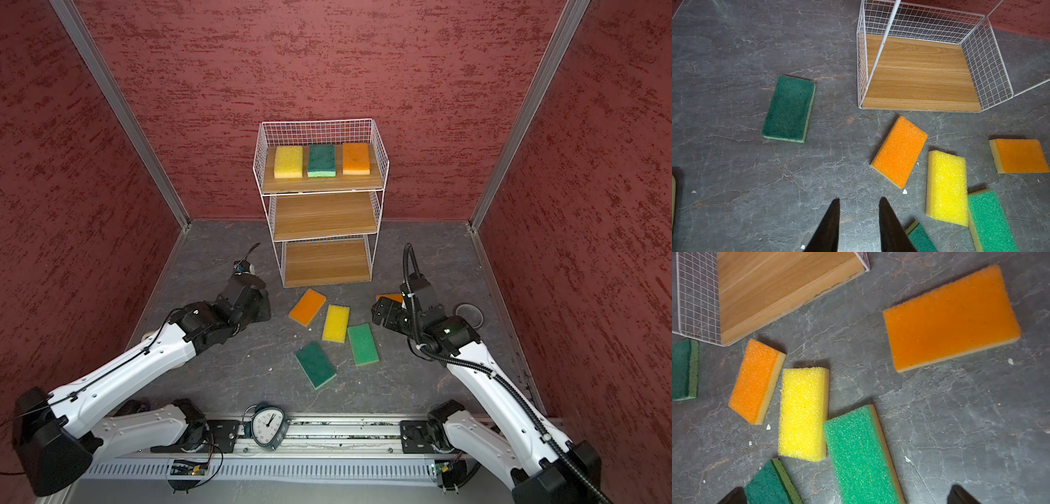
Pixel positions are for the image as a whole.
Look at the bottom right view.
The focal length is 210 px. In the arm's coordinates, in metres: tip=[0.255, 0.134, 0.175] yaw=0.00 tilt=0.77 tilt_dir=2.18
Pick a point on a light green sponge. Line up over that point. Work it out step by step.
Light green sponge: pixel (863, 465)
Where the gripper would land: (913, 446)
Error right in the image: about -0.052 m
Error up in the image: about -0.021 m
Image right, in the arm's axes = (cos(yaw), sin(yaw)) = (cos(0.00), sin(0.00)) = (1.000, 0.000)
Image up, in the arm's axes = (-sin(yaw), cos(yaw)) = (0.000, 1.000)
Move = error right * image right + error up * image up = -0.052 * (1.000, 0.000) + (-0.021) * (0.000, 1.000) = (-0.052, -0.021) m
Goal = tip + move = (0.255, 0.134) + (-0.052, -0.021) = (0.203, 0.113) m
Distance to move = sqrt((-0.052)^2 + (-0.021)^2) = 0.056 m
Lined up already (within 0.02 m)? 0.056 >= 0.02, so no
